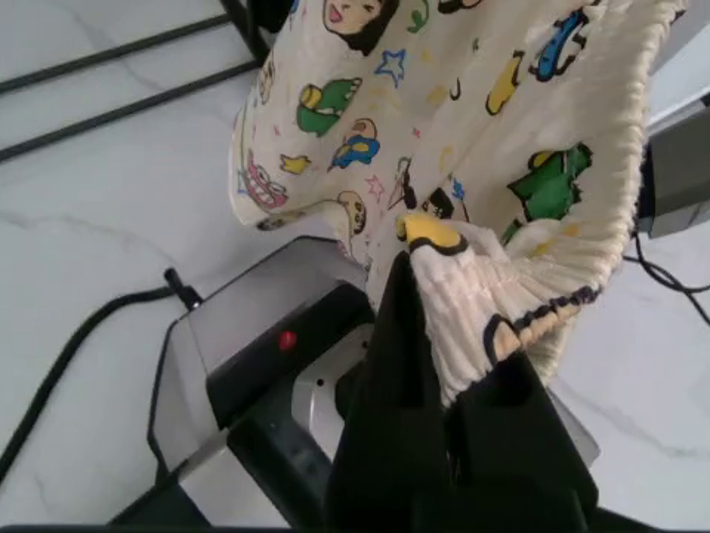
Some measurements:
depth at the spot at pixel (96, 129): 104 centimetres
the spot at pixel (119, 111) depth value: 105 centimetres
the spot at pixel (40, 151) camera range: 100 centimetres
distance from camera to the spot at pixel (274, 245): 102 centimetres
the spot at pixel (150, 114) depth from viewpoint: 107 centimetres
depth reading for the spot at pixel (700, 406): 118 centimetres
